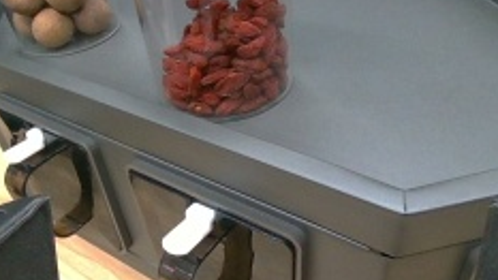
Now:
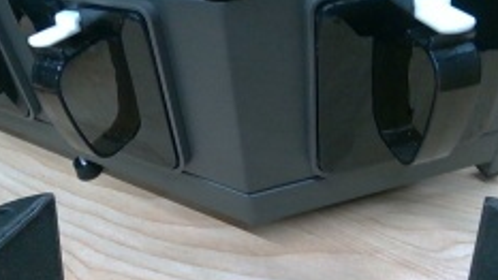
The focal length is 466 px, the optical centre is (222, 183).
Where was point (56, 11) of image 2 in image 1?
[187, 205]
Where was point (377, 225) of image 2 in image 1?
out of view
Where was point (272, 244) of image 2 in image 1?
out of view
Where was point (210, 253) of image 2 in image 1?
out of view
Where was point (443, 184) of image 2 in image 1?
out of view
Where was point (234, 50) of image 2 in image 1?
out of view
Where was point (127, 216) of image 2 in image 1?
out of view
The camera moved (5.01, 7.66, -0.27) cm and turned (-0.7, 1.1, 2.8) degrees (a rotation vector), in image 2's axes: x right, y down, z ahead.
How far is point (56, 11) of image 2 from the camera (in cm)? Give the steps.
In image 1: (187, 205)
Lens distortion: small
Corrected for the turn = (187, 205) rotated by (0.7, -1.1, -2.8) degrees = (179, 201)
Disparity in y = 201 - 11 = 190 px
Pixels from centre = 201 - 183 = 18 px
Depth = (focal length × move down - pixels from centre × move ahead) / disparity = (466 × 7.66 - 18 × (-0.27)) / 190 = (3569.56 - (-4.86)) / 190 = 3574.42 / 190 = 18.8 cm
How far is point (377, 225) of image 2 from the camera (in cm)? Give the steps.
In image 1: out of view, so can't triangulate
Depth ≈ 23.5 cm
